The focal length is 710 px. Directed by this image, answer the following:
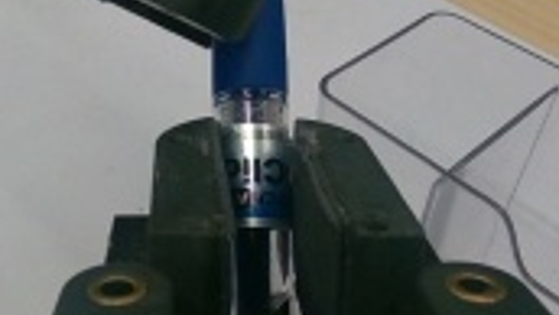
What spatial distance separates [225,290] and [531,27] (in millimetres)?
416

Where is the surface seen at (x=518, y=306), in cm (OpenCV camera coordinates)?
(2.2, 1.4, 6.8)

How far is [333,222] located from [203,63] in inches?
11.82

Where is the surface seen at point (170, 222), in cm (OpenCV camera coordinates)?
(-1.2, 0.7, 7.4)

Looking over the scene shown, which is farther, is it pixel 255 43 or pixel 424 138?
pixel 424 138

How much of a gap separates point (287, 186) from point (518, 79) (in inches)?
5.85

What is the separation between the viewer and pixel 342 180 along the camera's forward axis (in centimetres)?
8.6

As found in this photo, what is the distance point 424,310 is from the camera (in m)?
0.068

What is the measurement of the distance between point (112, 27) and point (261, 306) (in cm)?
32.2

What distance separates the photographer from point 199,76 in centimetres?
36.2

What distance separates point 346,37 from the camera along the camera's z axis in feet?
1.286

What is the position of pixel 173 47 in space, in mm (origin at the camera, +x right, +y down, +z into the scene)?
(-58, -60, 376)

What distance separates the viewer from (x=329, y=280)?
78 mm

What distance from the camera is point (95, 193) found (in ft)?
0.982

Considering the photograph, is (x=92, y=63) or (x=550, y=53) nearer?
(x=92, y=63)

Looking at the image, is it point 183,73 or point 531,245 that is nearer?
point 531,245

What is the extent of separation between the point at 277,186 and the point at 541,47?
380 mm

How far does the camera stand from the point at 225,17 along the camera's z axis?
0.098 meters

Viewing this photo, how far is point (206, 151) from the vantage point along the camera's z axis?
0.088 m

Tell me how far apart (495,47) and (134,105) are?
18.2 centimetres

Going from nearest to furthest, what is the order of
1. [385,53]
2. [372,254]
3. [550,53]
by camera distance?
[372,254] < [385,53] < [550,53]

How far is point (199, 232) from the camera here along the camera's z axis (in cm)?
7.3

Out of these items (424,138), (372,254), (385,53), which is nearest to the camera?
(372,254)
